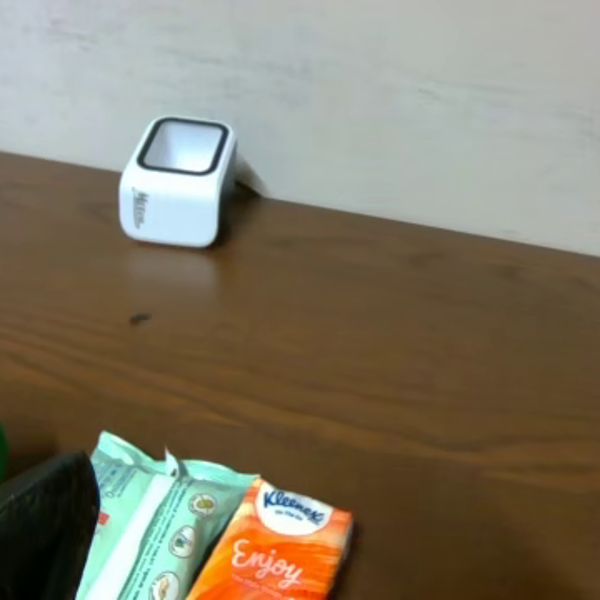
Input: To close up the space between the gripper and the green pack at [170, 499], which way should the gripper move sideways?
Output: Left
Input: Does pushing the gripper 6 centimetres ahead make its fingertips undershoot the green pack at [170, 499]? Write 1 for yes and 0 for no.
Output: 1
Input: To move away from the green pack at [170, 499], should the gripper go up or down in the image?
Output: Up
